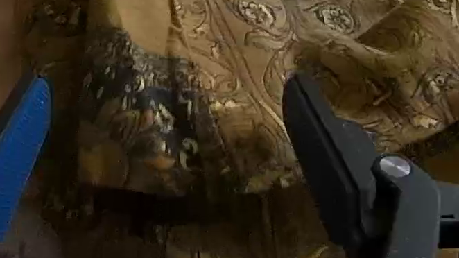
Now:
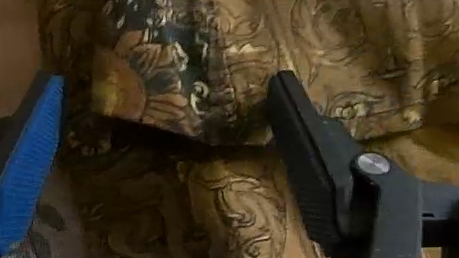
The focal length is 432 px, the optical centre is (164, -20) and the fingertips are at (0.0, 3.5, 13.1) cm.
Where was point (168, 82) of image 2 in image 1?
[150, 146]
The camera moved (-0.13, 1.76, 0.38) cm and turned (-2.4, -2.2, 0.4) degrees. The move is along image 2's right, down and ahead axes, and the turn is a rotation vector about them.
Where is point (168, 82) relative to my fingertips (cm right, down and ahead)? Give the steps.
Same point in image 1: (150, 146)
Lens distortion: too large to triangulate
Estimated depth ~ 11.3 cm
Right of the camera = (x - centre x) * depth / focal length = (168 - 164) * 11.3 / 432 = 0.1 cm
Down from the camera = (y - centre y) * depth / focal length = (82 - (-20)) * 11.3 / 432 = 2.7 cm
From the fingertips = (right, down, depth) - fingertips = (0.1, 2.7, 11.3) - (0.0, 3.5, 13.1) = (0.1, -0.8, -1.8) cm
Between the fingers? maybe
